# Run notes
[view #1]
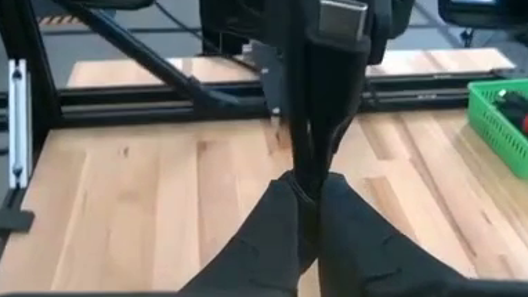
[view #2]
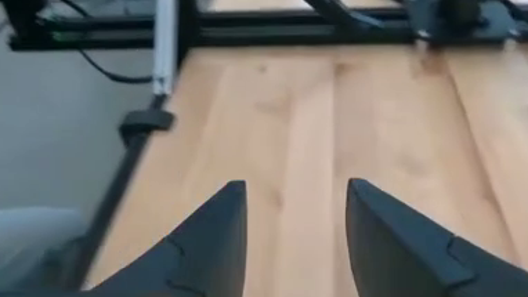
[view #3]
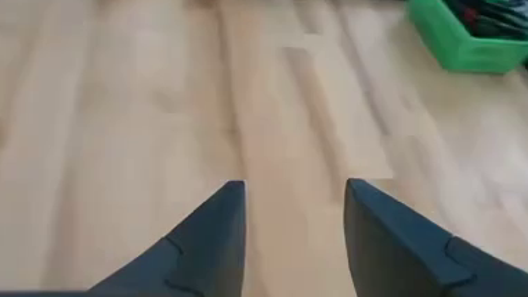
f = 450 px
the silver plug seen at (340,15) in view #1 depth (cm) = 9.3
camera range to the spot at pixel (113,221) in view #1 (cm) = 48.7
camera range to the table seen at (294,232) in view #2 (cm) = 38.2
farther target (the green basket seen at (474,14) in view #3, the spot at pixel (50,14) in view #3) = green basket seen at (474,14) in view #3
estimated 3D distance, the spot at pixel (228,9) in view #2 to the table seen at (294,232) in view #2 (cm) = 43.4
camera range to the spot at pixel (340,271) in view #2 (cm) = 35.2
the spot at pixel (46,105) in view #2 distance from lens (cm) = 205.1
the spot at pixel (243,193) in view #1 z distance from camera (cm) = 53.0
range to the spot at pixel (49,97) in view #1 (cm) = 57.6
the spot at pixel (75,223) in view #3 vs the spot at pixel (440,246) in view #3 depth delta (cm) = 23.3
